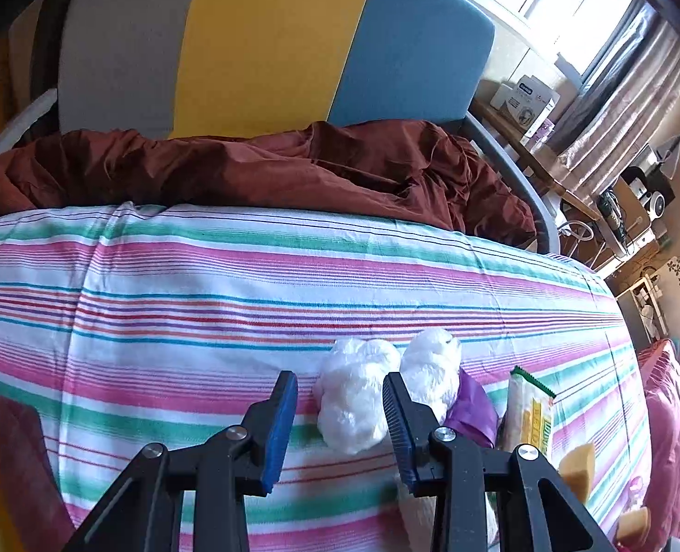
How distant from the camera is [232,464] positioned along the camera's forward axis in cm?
5.4

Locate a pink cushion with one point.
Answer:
[675, 420]

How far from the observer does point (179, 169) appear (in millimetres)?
192

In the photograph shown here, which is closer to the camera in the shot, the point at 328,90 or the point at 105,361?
the point at 105,361

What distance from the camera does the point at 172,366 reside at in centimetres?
13.6

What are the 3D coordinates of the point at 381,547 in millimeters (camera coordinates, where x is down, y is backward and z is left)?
(159, -110, -25)

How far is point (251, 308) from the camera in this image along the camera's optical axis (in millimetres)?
172

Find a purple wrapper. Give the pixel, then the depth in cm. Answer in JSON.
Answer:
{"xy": [473, 411], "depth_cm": 14.9}

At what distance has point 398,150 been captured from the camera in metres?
0.351

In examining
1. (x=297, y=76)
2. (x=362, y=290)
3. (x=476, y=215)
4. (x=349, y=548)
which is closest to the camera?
(x=349, y=548)

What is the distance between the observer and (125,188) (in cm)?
19.0

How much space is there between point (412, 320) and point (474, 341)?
6.5cm

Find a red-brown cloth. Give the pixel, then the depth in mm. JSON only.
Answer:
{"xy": [248, 165], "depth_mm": 209}

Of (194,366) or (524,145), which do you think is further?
(524,145)

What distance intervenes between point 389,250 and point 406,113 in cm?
58.3

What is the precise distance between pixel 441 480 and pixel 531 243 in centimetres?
56.6

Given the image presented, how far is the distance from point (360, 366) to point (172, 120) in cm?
70.9

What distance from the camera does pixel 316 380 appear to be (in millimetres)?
146

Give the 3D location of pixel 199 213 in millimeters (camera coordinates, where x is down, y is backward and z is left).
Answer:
(-50, -200, 109)

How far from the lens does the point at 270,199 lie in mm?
224
